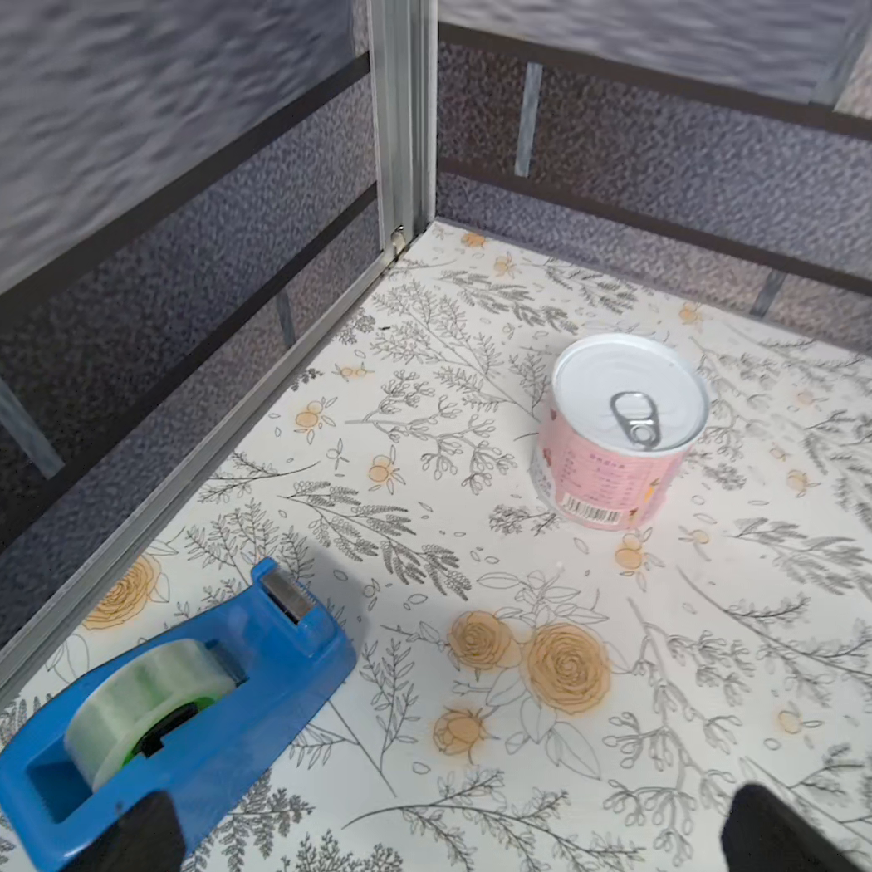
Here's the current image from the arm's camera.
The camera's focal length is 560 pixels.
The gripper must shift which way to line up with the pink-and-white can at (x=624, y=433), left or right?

Right

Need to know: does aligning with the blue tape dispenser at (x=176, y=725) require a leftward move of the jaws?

Yes

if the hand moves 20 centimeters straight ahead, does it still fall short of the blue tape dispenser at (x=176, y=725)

No

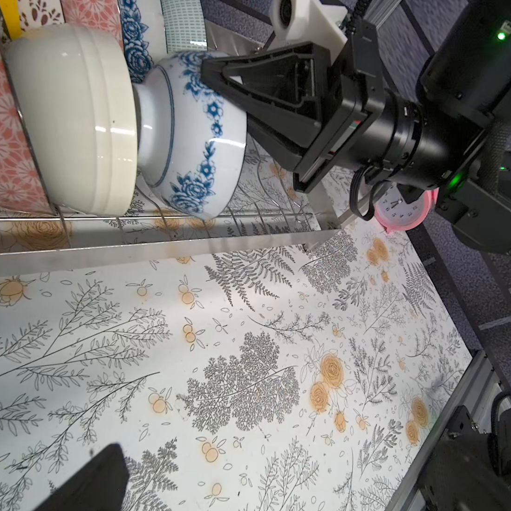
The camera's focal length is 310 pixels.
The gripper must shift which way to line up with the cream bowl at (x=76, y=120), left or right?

Left

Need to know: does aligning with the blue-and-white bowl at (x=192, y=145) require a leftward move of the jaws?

Yes

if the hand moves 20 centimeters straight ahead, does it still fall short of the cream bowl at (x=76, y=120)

No

